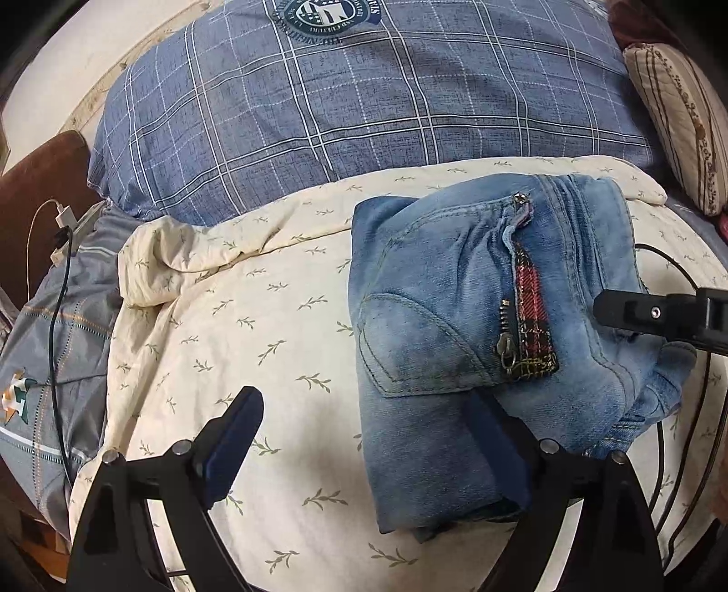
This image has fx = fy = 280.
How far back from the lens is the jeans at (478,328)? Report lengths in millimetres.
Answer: The camera is 116 millimetres from the jeans at (478,328).
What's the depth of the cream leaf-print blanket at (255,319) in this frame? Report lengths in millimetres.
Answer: Close to 241 millimetres.
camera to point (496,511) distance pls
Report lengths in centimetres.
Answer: About 8.8 centimetres from the camera.
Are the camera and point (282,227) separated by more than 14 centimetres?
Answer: yes
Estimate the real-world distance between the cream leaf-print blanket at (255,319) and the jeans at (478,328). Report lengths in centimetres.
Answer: ~19.4 centimetres
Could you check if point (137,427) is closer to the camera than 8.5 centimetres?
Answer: no
